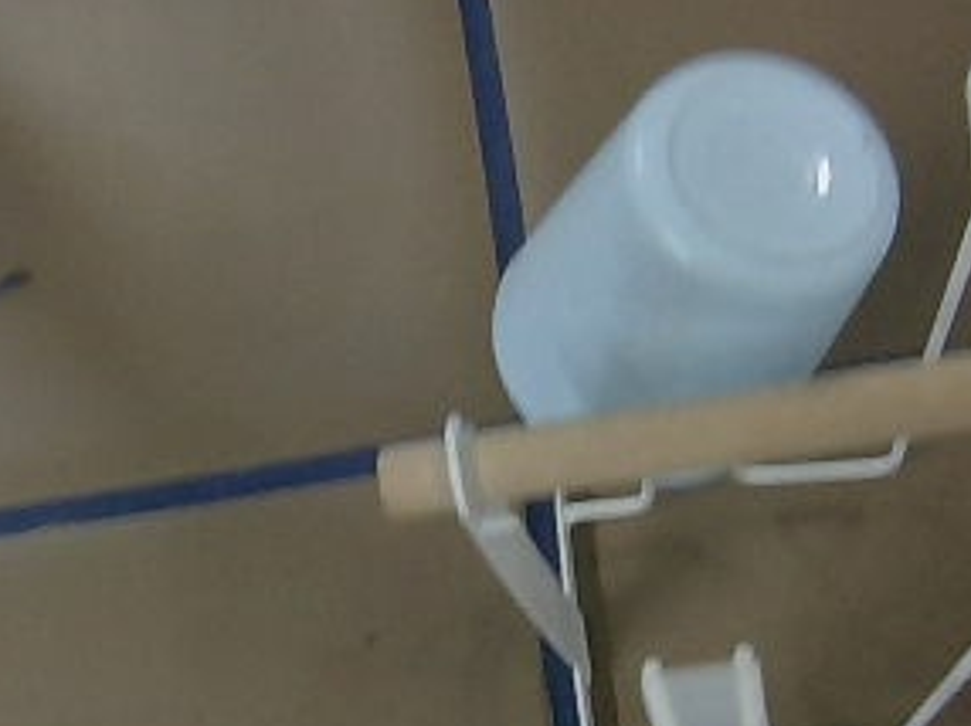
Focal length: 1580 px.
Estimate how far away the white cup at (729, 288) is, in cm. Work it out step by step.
Real size ≈ 6.3 cm
Edge pixels: (582, 170), (820, 361)
Size in the image = √((820 - 582)² + (361 - 170)²) = 305 px
Distance = focal length · real size / size in the image = 1580 · 6.3 / 305 = 32.6 cm
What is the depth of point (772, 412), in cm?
27.2
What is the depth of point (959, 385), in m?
0.266
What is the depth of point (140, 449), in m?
0.502
